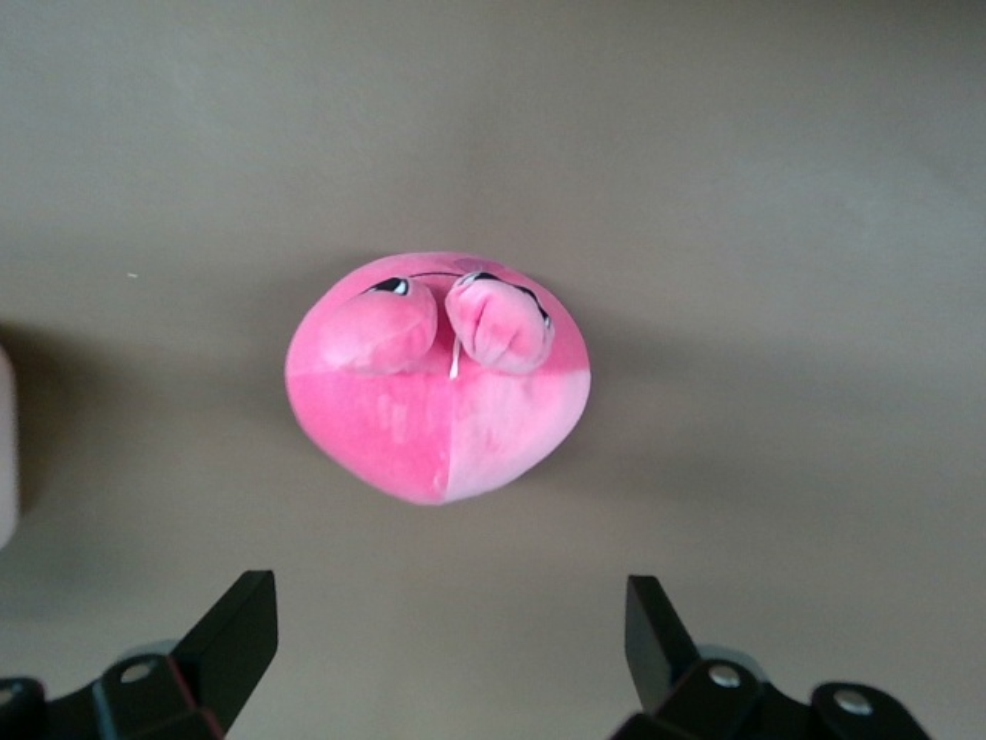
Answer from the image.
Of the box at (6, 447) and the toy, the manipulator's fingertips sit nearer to the toy.
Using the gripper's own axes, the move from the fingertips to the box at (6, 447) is 34.5 cm left, 2.6 cm down and 27.0 cm forward.
